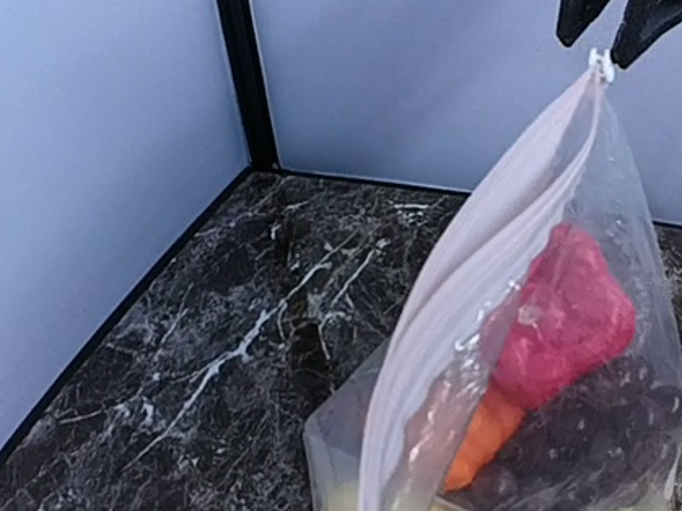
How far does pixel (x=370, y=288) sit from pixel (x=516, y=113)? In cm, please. 28.0
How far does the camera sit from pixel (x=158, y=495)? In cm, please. 37.8
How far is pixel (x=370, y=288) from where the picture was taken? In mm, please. 528
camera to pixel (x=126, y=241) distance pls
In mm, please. 573
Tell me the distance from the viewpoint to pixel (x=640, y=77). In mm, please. 526
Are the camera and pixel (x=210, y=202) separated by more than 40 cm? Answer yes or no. Yes.
